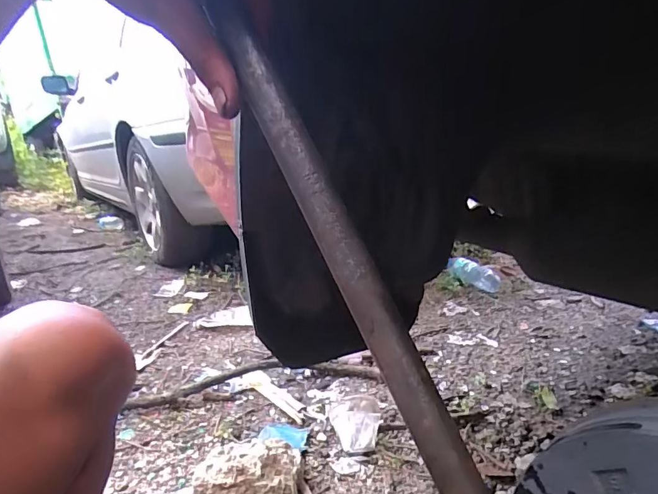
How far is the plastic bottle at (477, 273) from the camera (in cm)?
166.2
